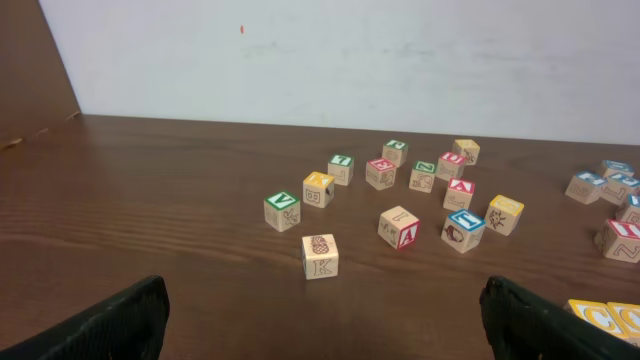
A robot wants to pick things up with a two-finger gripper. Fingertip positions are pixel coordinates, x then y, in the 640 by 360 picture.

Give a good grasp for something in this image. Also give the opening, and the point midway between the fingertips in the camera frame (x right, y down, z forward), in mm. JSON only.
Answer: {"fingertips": [[259, 206], [291, 237]], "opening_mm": 69, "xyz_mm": [-54, 46, 370]}

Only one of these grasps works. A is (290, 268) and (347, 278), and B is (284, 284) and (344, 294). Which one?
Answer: A

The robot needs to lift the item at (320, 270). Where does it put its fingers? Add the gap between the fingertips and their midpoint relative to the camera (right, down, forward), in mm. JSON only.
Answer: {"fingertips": [[292, 266], [345, 260]], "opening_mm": 52, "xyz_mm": [-2, 81, 316]}

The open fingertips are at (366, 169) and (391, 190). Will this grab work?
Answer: Yes

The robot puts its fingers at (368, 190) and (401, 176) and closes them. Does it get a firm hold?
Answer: Yes

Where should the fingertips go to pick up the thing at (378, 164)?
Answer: [[365, 191], [403, 174]]

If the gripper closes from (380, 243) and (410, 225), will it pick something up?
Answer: Yes

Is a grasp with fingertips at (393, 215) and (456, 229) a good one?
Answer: No

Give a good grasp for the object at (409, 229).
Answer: [[364, 229], [430, 243]]

